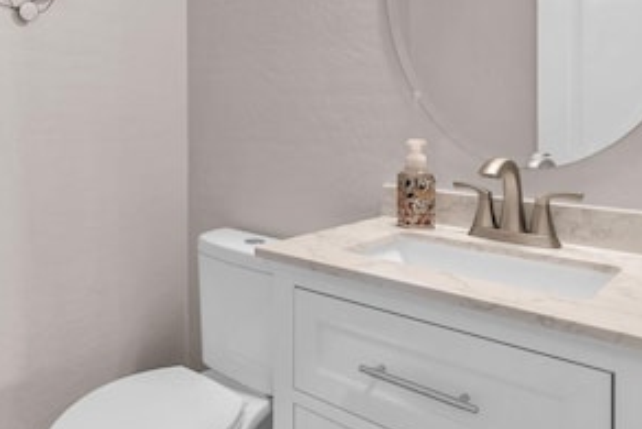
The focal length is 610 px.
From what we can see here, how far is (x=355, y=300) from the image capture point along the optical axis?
1.09 metres

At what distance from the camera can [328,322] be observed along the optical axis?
1130 millimetres

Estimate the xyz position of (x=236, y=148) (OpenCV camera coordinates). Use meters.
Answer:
(-0.26, -0.20, 1.83)

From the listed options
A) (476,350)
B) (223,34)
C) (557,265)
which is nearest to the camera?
(476,350)

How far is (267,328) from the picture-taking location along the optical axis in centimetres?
161

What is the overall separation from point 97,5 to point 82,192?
54cm

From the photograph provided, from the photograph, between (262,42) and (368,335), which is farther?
(262,42)

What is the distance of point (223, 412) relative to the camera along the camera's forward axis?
150cm

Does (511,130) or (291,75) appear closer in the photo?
(511,130)

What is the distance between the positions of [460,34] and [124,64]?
3.10 ft

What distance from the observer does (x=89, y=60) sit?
161cm

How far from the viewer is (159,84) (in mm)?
1834

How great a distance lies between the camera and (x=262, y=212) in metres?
1.80

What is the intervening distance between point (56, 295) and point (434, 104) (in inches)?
44.2

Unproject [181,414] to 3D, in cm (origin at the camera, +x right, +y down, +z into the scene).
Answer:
(-33, 45, 146)

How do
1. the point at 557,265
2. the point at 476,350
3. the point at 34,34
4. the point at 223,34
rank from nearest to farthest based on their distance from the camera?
the point at 476,350, the point at 557,265, the point at 34,34, the point at 223,34

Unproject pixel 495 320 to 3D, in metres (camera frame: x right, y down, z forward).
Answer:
(0.23, 0.14, 0.95)

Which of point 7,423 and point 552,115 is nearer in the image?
point 552,115

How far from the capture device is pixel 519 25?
1326 mm

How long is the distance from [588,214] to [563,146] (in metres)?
0.14

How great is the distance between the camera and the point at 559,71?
1303mm

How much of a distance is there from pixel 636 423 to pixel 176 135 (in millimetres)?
1427

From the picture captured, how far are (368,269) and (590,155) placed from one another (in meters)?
0.54
